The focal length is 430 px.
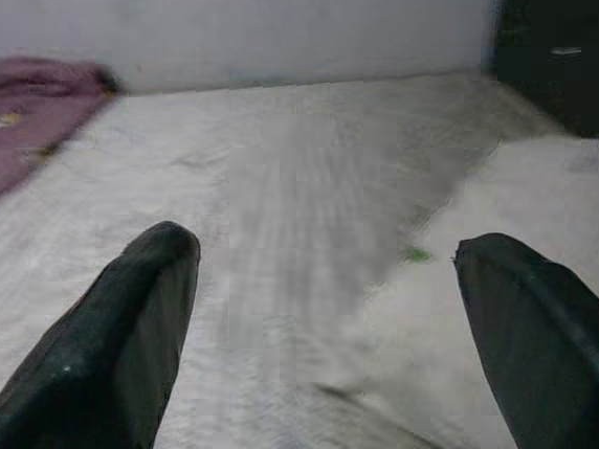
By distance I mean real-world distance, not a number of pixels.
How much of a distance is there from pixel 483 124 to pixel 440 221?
0.64 meters

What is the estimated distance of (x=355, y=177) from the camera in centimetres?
88.4

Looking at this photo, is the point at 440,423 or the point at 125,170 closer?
the point at 440,423

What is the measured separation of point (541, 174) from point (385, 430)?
37.5cm

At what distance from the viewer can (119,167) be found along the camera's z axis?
991mm

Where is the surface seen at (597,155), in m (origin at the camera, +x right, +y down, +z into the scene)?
(0.399, -0.092, 0.576)

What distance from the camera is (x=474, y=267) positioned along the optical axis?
0.10 meters

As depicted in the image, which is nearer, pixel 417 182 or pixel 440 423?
pixel 440 423

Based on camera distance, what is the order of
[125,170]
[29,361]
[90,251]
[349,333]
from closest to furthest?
[29,361] < [349,333] < [90,251] < [125,170]

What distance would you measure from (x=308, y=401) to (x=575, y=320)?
0.45 metres

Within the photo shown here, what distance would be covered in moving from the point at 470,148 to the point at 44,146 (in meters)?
1.04

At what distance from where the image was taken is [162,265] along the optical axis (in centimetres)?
7.8

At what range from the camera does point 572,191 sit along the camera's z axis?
1.655ft

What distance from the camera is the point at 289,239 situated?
72.5 centimetres

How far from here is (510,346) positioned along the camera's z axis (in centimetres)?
8.2

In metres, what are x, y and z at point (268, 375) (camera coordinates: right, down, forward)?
(-0.037, 0.180, 0.507)

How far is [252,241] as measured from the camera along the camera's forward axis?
0.73 metres

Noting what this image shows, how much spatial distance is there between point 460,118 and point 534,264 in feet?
3.67

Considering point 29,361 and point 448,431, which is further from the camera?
point 448,431

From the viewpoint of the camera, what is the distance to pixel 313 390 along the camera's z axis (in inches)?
19.15

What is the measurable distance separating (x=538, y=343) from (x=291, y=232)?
669 mm

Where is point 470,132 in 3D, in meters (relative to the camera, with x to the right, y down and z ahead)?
(0.412, -0.221, 1.032)

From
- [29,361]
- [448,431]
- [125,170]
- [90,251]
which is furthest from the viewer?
[125,170]
